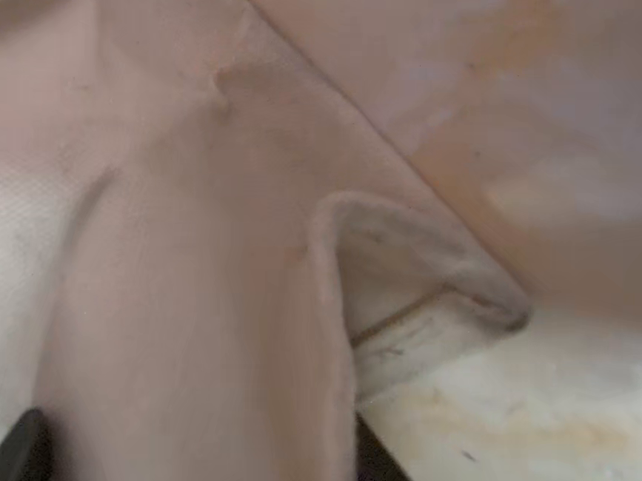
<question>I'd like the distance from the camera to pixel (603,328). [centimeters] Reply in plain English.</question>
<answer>The camera sees pixel (603,328) at a depth of 10.7 cm.</answer>
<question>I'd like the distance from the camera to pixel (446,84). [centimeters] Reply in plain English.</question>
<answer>The camera sees pixel (446,84) at a depth of 10.1 cm.</answer>
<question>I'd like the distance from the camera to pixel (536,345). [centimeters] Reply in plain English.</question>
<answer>The camera sees pixel (536,345) at a depth of 11.4 cm.</answer>
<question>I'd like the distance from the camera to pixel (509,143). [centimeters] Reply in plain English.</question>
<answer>The camera sees pixel (509,143) at a depth of 10.0 cm.</answer>
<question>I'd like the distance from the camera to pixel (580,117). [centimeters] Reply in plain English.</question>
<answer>The camera sees pixel (580,117) at a depth of 9.3 cm.</answer>
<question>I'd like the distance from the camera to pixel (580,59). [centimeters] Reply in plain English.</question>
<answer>The camera sees pixel (580,59) at a depth of 9.0 cm.</answer>
